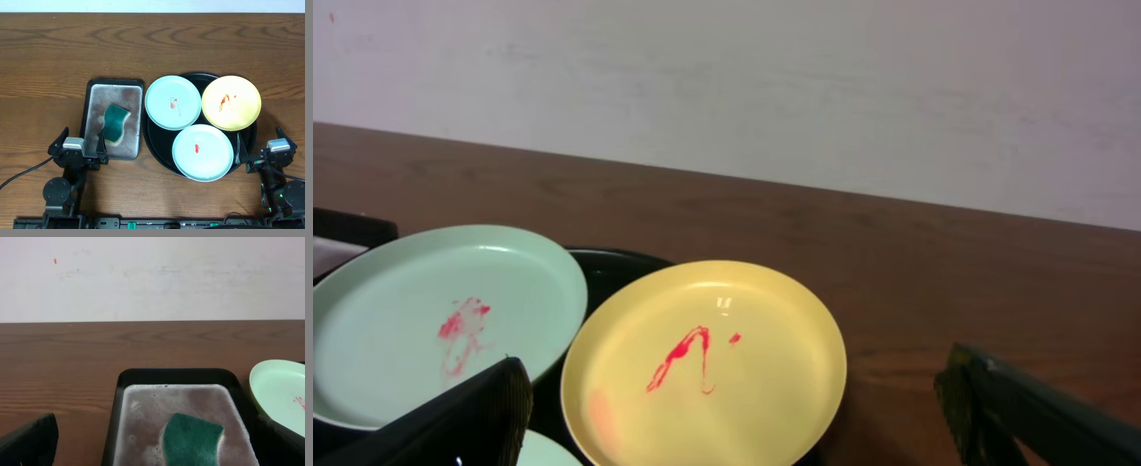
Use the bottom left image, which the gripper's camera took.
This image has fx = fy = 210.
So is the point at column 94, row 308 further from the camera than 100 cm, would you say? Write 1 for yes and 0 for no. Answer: 0
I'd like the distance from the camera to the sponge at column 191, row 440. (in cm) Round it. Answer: 24 cm.
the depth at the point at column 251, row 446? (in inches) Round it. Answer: 10 in.
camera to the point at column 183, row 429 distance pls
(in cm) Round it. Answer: 25 cm.
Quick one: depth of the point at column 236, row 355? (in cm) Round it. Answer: 46 cm.
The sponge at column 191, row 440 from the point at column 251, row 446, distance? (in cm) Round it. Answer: 8 cm.
